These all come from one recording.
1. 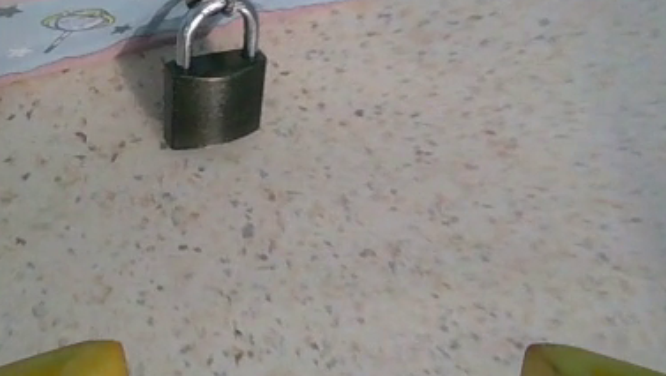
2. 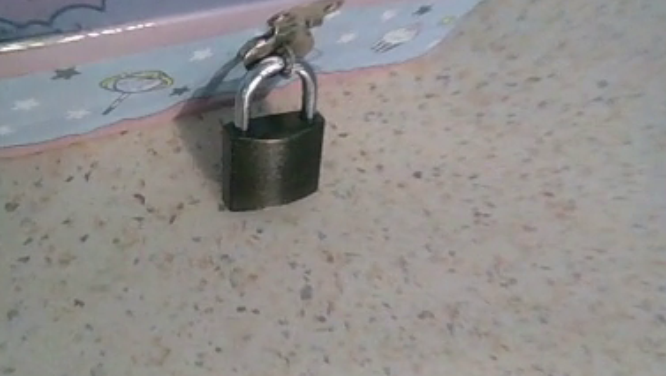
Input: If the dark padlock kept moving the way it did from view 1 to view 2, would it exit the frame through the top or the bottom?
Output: the bottom
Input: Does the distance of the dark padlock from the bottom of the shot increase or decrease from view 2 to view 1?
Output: increase
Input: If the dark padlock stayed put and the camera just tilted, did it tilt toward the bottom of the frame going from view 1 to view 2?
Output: no
